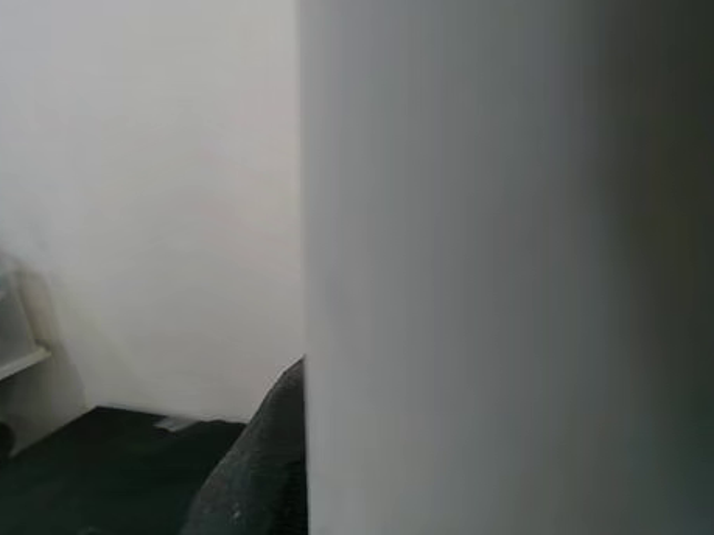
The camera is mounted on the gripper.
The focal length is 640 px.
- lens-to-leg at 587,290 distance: 106 millimeters
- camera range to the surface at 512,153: 133 millimeters
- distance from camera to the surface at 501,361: 108 millimeters
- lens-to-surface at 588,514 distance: 83 millimeters
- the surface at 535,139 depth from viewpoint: 129 millimeters
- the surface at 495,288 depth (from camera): 120 millimeters
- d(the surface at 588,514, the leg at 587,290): 39 millimeters
